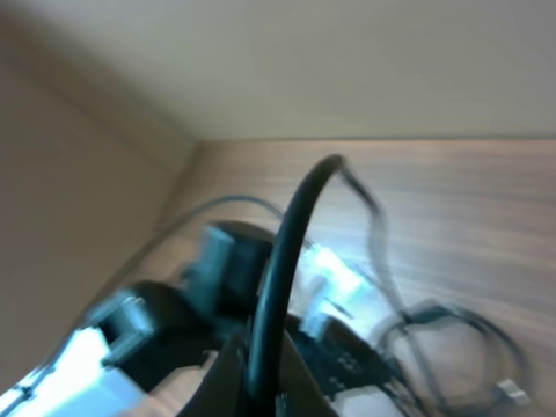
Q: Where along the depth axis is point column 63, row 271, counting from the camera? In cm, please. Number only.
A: 84.3
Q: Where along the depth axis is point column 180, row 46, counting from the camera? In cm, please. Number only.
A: 65.3
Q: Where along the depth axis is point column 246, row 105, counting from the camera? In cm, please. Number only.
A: 76.5
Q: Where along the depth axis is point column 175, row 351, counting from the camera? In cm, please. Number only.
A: 28.6
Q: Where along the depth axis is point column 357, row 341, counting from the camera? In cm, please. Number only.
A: 35.8
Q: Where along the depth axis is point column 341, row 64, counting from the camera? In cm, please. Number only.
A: 53.9
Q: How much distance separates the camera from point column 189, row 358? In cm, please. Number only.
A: 29.8
